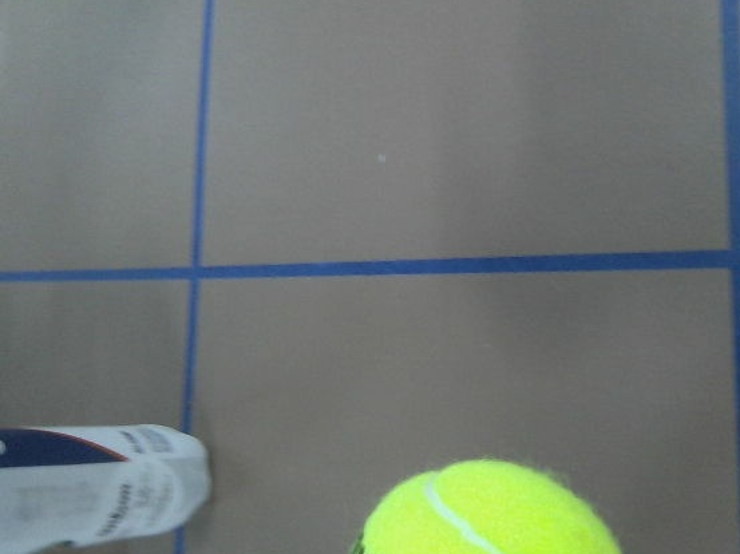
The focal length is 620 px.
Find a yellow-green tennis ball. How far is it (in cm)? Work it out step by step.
Pixel: (474, 530)
Endpoints: (363, 531), (609, 531)
Span in pixels = 609 − 363 = 246 px
Real span ≈ 5.5 cm
Distance from the camera = focal length × real span ÷ span in pixels = 620 × 5.5 ÷ 246 = 13.9 cm
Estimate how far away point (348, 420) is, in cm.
42.0
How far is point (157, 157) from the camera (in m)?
0.506
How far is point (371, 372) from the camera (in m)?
0.415
